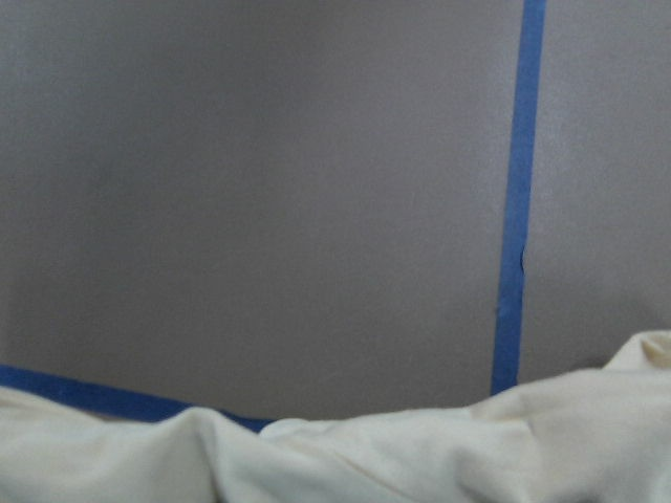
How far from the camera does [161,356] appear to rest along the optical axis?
0.617 ft

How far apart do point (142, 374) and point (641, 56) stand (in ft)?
0.84

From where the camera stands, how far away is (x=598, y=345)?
18.8cm

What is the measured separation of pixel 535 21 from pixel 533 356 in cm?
15.3

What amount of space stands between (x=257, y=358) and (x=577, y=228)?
5.51 inches

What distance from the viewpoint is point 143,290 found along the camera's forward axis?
0.19 m

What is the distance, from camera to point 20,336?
0.19 meters

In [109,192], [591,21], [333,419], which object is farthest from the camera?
[591,21]

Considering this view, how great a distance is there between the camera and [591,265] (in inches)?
7.72

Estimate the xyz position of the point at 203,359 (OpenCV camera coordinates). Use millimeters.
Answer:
(-51, 43, 188)

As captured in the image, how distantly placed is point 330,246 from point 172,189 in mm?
72

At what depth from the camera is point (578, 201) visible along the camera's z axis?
203 mm

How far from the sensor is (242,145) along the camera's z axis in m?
0.21

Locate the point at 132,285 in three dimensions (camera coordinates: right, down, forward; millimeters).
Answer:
(-82, 14, 195)

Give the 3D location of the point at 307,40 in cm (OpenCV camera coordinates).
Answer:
(-1.3, -9.6, 22.2)

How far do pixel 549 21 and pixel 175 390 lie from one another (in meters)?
0.23

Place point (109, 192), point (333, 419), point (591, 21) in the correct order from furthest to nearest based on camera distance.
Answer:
point (591, 21) > point (109, 192) > point (333, 419)

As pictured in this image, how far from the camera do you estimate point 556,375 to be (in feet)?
0.61

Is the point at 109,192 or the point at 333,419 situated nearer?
the point at 333,419

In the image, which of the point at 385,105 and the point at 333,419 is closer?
the point at 333,419

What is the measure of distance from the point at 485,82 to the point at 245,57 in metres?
0.11

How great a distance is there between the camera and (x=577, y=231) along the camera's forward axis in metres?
0.20

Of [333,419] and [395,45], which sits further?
[395,45]
